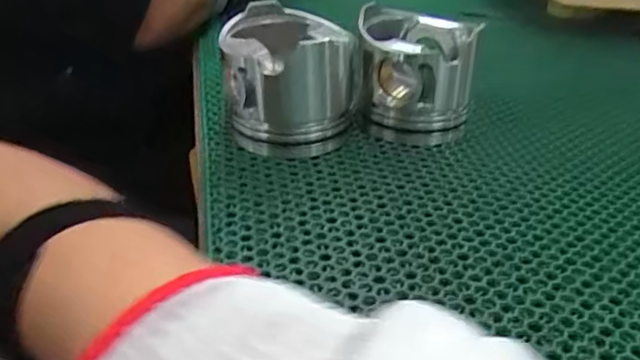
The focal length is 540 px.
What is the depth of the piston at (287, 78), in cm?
48.3
